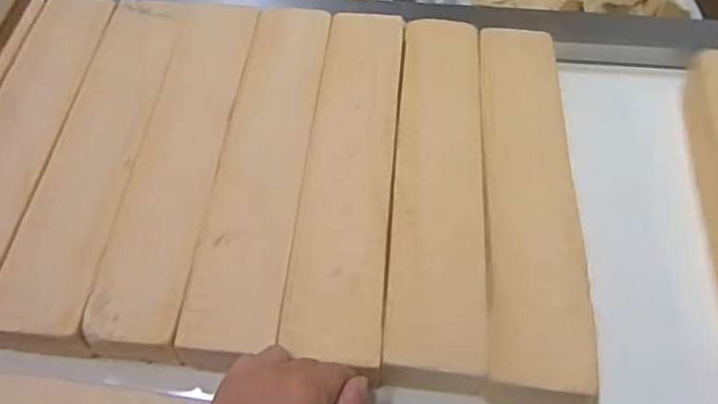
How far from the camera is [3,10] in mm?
615

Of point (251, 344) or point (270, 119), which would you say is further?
point (270, 119)

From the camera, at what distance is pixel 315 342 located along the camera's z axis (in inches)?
17.97

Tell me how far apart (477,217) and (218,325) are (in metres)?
0.221

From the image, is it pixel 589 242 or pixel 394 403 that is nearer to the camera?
pixel 394 403

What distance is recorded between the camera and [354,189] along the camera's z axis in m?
0.530

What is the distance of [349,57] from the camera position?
612mm

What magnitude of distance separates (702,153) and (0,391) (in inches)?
23.72

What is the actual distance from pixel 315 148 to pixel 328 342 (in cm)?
17.4

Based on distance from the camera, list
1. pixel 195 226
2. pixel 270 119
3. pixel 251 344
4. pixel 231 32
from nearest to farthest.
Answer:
pixel 251 344 < pixel 195 226 < pixel 270 119 < pixel 231 32

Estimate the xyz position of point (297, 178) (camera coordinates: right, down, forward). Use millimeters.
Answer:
(-52, -20, 532)

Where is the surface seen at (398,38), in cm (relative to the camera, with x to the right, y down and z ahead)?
(3.9, -16.4, 62.7)

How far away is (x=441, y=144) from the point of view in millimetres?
560

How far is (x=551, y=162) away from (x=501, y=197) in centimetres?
6.1

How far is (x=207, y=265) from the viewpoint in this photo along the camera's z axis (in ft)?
1.594

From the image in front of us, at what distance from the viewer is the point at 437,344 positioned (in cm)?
46.4

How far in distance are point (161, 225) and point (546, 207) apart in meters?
0.313

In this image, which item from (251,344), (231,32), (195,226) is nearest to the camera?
(251,344)

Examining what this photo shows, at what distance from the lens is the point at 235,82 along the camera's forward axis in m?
0.586

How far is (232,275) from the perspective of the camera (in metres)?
0.481

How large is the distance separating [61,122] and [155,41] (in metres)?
0.126

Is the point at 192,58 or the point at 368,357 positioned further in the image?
the point at 192,58

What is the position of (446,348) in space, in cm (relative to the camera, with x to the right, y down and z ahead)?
(6.2, 10.3, 46.2)
